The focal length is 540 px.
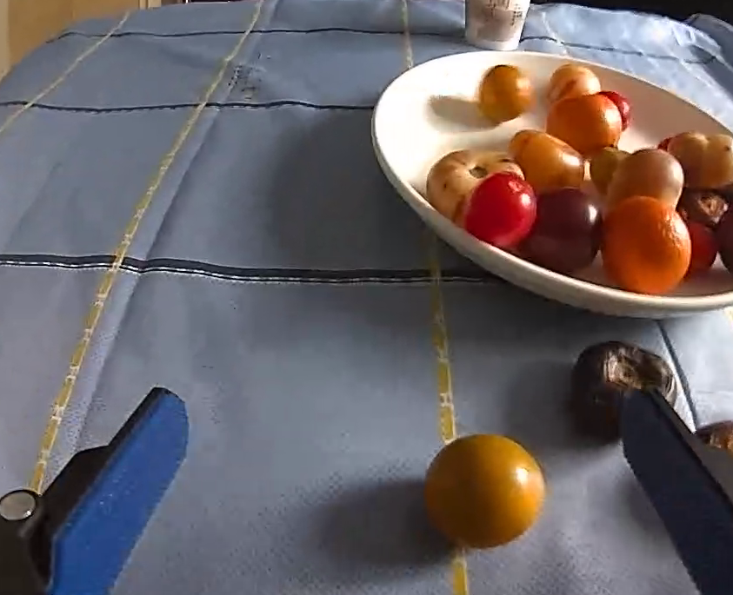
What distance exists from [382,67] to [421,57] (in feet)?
0.144

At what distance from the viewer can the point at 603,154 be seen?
271 mm

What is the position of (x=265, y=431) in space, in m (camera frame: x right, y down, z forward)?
(-0.038, 0.050, 0.193)

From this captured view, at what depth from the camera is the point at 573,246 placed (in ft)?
0.705

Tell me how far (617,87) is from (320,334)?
0.292 meters

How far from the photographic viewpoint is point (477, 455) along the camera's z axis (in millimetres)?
152

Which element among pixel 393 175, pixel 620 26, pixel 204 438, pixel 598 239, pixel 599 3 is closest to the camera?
pixel 204 438

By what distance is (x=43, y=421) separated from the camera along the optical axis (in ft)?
0.616

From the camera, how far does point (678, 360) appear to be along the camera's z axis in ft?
0.692

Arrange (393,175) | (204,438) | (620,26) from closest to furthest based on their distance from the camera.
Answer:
(204,438) < (393,175) < (620,26)

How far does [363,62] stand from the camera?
1.353 feet

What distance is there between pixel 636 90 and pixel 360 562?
14.14 inches

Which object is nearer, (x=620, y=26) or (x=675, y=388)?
(x=675, y=388)

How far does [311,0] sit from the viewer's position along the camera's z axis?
1.681ft

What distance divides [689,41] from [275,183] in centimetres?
55.0

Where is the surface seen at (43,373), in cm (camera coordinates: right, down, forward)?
(-14.2, 3.6, 20.3)

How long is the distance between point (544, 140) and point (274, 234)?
0.143 m

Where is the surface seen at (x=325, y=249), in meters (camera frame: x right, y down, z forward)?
(-0.020, -0.023, 0.257)

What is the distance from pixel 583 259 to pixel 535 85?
0.191 m

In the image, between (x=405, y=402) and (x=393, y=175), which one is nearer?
(x=405, y=402)

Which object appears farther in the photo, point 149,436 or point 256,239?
point 256,239

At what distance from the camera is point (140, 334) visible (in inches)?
8.68

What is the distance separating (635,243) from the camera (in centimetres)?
20.2
